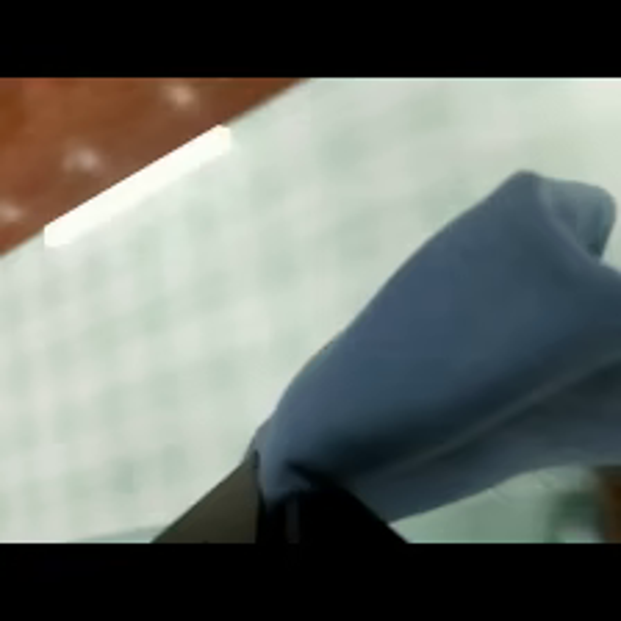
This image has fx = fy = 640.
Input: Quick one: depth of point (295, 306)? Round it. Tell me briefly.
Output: The camera is separated from point (295, 306) by 58 centimetres.
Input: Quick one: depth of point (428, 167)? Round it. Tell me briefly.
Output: The camera is separated from point (428, 167) by 50 centimetres.
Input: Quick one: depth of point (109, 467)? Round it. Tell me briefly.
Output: The camera is separated from point (109, 467) by 68 centimetres.
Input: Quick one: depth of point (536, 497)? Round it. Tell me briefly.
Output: The camera is separated from point (536, 497) by 46 centimetres.
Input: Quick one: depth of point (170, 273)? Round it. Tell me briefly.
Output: The camera is separated from point (170, 273) by 65 centimetres.
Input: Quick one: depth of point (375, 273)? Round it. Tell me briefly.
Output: The camera is separated from point (375, 273) by 53 centimetres.
